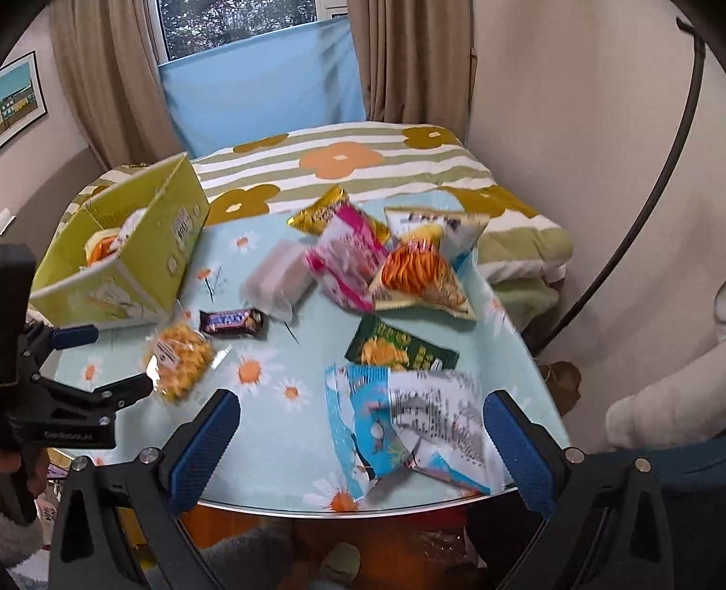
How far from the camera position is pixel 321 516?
0.557 ft

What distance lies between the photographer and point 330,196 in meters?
0.362

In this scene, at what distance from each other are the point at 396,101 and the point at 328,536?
5.960 ft

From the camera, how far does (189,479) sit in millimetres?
62

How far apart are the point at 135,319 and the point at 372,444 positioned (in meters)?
0.340

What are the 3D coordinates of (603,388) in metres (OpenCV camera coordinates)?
(0.629, 0.230, 0.527)

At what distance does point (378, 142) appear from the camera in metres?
1.030

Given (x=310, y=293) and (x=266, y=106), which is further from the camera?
(x=266, y=106)

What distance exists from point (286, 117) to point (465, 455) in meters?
1.670

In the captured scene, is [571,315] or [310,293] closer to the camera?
[310,293]

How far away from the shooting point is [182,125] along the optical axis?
4.021 ft

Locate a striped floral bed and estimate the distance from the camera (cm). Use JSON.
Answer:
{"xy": [340, 163], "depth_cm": 93.2}

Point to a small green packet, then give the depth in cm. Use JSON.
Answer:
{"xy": [397, 349], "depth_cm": 26.0}

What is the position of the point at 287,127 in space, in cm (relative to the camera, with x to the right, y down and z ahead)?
(-41.1, -93.5, 138.0)

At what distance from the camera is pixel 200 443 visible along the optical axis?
0.237 ft

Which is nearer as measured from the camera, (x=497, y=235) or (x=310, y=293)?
(x=310, y=293)

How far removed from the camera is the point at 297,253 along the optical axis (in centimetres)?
32.3

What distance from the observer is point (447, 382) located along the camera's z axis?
18.2cm

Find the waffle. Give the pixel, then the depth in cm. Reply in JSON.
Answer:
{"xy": [180, 359], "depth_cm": 24.9}

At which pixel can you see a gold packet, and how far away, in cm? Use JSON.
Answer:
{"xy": [322, 215], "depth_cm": 33.7}

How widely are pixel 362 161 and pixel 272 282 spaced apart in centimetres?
78.2

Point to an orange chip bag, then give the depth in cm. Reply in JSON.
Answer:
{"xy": [420, 271], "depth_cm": 26.6}
